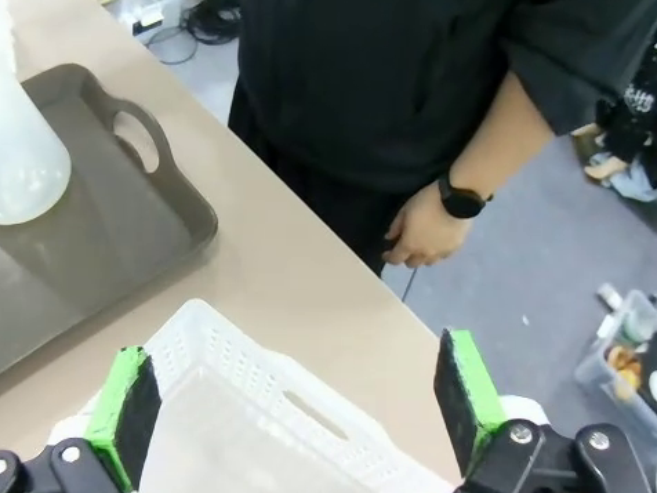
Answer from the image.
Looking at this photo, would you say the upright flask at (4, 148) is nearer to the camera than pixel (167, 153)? yes
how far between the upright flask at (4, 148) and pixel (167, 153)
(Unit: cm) roughly 14.6 cm
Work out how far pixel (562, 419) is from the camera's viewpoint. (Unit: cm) About 139.0 cm.
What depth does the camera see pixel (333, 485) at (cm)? Close to 32.9 cm.
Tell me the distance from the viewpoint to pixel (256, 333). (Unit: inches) Looks like 15.1 in.
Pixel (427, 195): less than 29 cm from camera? no
